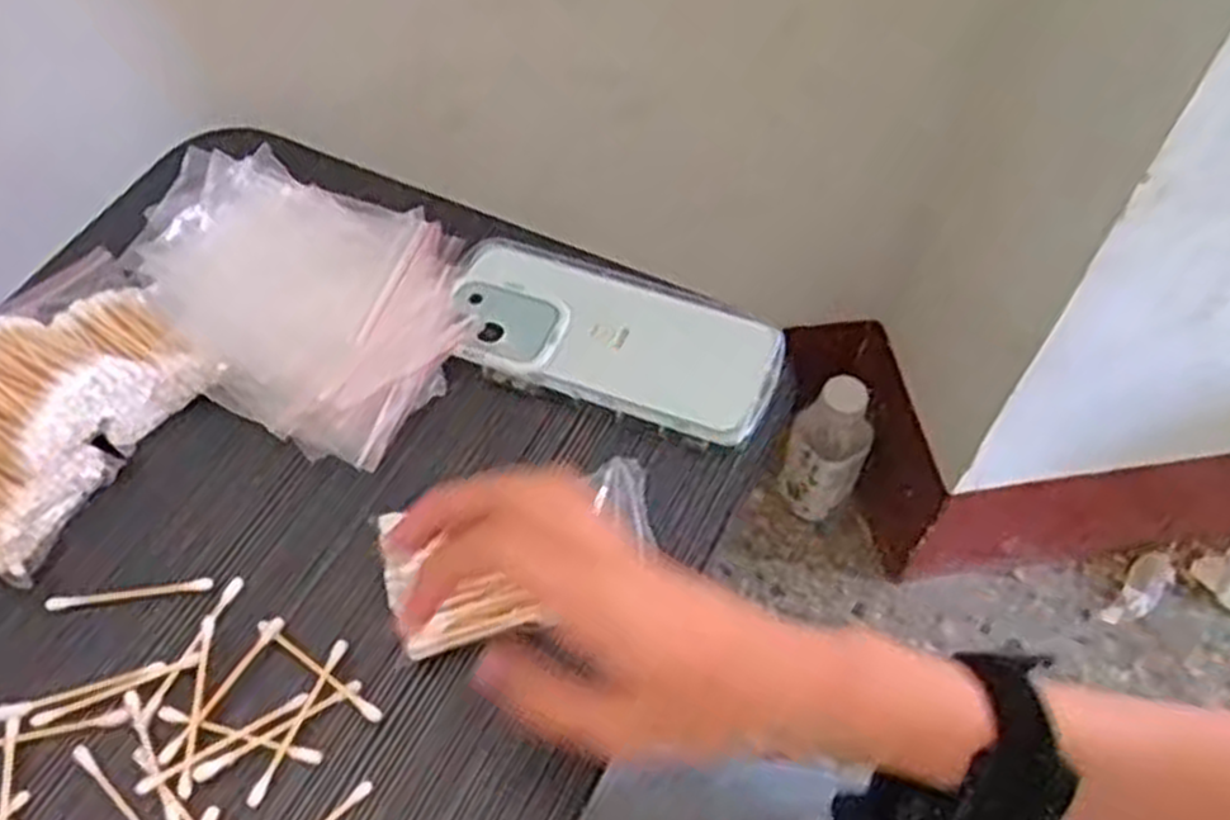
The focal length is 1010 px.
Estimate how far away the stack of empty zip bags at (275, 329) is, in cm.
49.7
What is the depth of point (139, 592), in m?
0.436
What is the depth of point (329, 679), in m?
0.405
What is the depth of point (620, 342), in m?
0.498
